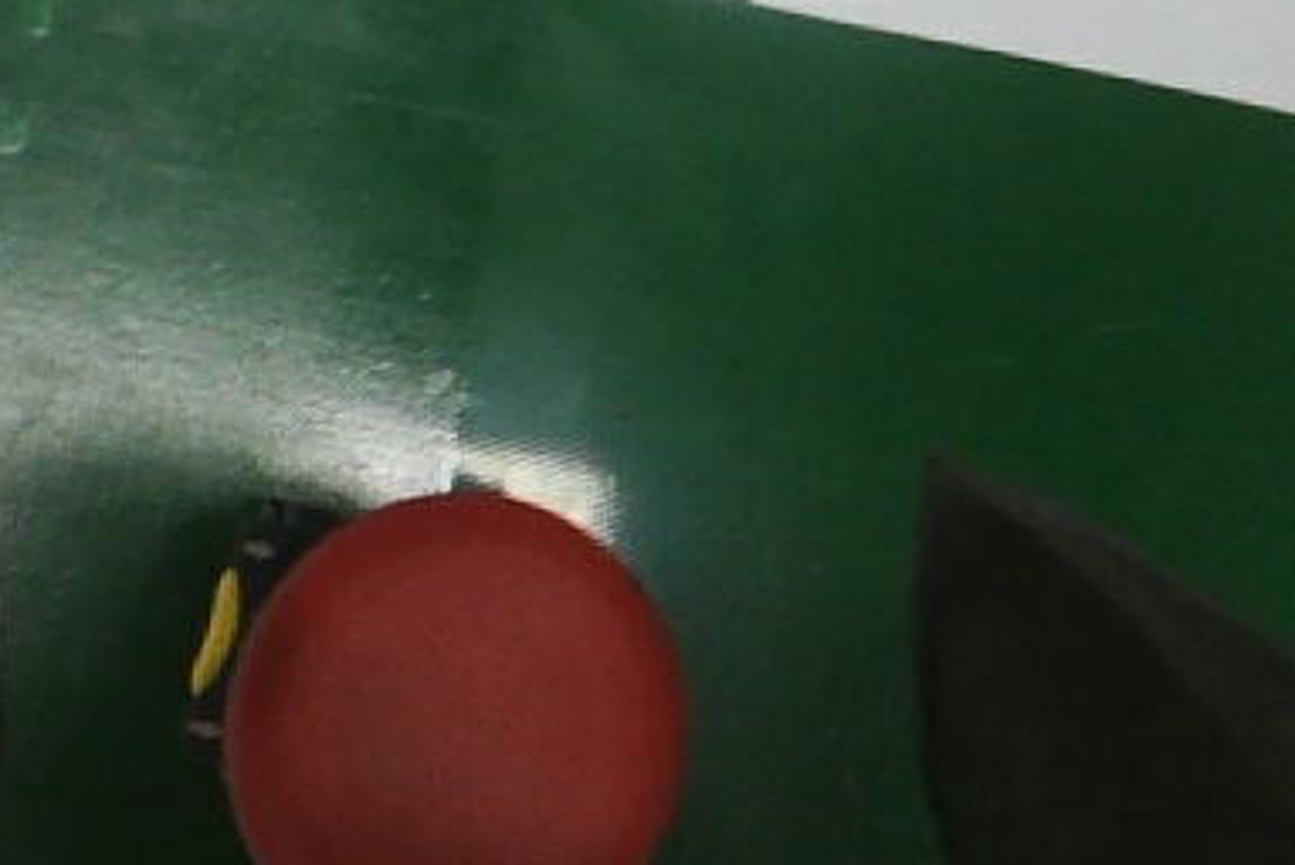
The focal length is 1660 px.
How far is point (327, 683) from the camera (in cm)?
14.8
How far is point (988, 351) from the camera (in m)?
0.225
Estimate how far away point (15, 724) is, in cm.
19.8
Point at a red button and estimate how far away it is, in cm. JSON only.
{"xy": [455, 717], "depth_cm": 14.7}
